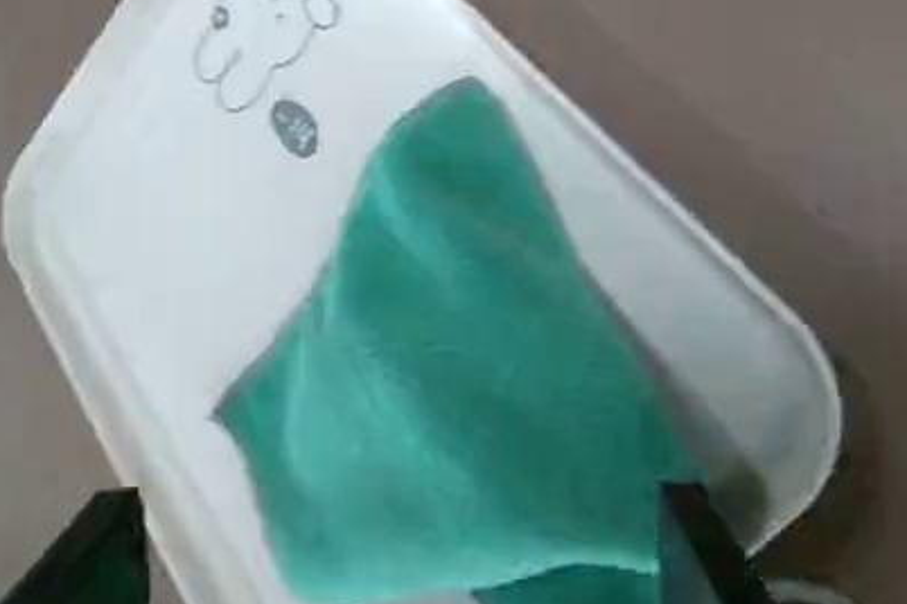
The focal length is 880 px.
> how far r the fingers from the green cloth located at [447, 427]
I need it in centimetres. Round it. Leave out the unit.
7
